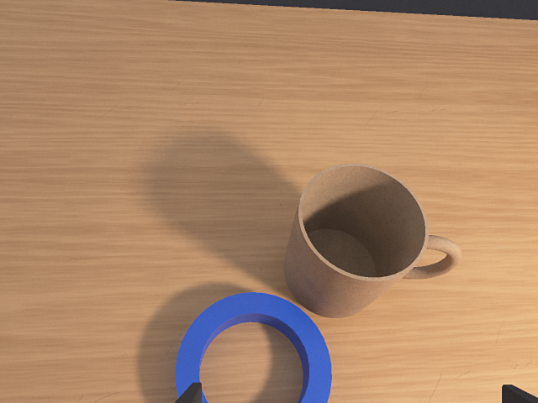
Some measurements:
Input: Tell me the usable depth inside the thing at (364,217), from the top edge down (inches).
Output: 3.6
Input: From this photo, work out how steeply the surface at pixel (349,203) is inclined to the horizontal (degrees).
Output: 87
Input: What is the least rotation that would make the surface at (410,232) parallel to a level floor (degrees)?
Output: 88
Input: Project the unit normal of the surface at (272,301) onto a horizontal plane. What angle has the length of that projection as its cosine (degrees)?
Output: 90
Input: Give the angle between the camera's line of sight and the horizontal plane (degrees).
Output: 59
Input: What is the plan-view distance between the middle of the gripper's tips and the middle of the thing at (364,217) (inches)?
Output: 5.2
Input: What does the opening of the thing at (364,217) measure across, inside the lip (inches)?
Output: 3.3
